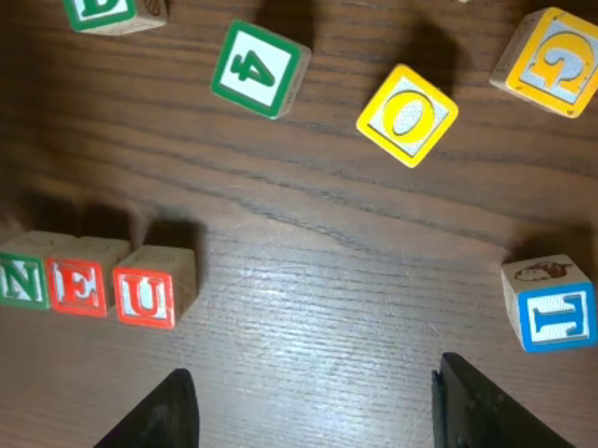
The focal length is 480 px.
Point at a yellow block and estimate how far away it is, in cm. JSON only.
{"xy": [411, 112], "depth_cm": 18.3}
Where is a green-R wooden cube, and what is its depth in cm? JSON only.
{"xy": [264, 59], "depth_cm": 18.5}
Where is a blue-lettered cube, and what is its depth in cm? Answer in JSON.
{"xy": [548, 288], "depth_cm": 19.6}
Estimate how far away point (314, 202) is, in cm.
23.2
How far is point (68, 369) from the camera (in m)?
0.292
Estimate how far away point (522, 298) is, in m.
0.199
